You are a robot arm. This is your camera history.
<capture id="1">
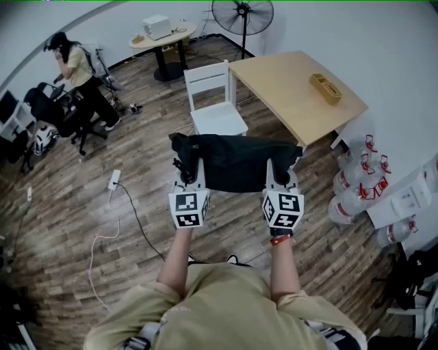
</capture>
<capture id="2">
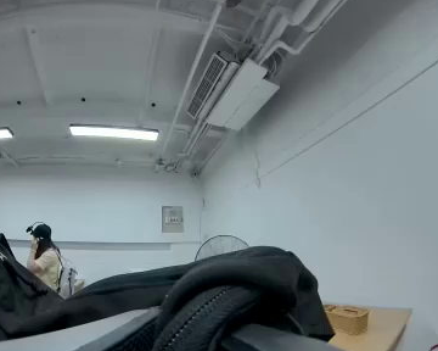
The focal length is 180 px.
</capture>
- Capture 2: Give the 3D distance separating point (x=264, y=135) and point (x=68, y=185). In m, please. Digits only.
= 3.70
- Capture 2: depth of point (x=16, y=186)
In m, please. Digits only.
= 2.39
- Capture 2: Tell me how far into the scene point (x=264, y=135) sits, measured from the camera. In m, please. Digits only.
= 2.59
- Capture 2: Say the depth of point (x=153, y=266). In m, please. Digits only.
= 3.21
